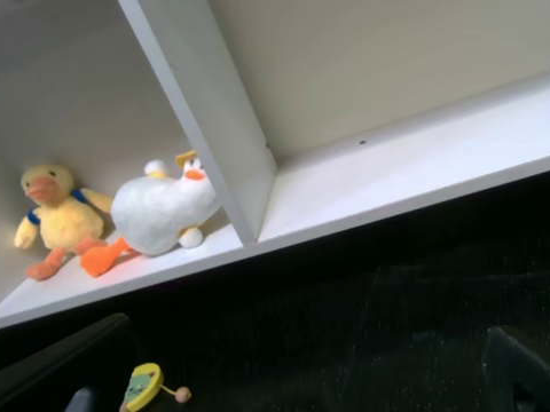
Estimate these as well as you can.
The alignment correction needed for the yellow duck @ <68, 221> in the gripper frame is 28.6 centimeters left and 14.0 centimeters down.
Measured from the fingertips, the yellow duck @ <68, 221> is 43.0 centimeters away.
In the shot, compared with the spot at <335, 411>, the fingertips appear higher.
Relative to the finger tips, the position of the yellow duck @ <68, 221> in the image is higher.
